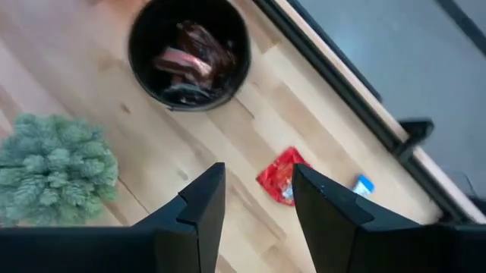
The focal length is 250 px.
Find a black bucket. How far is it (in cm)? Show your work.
Pixel: (213, 14)
Endpoints: (129, 55), (250, 55)
Size in the image = 250 - 129 = 121 px
Physical size ≈ 14.3 cm
Distance from the camera = focal length * physical size / size in the image = 250 * 14.3 / 121 = 29.5 cm
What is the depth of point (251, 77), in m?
0.406
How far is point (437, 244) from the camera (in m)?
0.037
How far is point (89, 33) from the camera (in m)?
0.405
